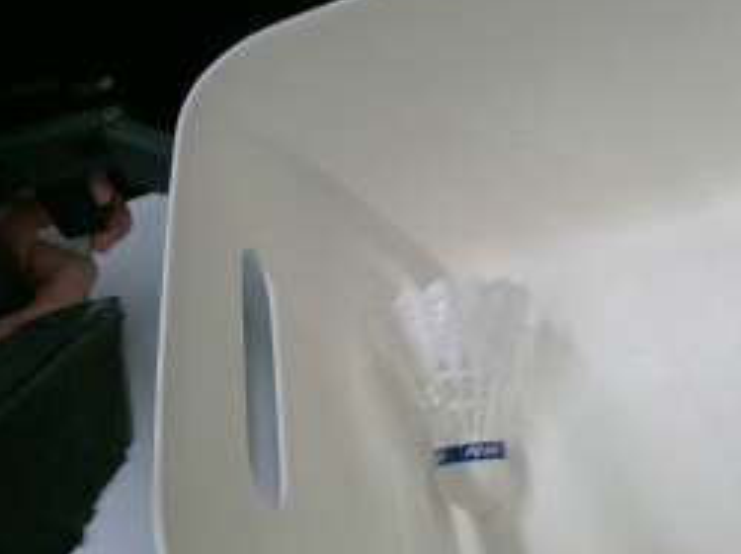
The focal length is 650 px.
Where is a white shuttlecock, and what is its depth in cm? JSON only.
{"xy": [454, 330], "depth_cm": 25.5}
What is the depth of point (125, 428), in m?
0.083
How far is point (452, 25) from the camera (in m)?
0.212
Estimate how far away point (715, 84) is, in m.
0.251
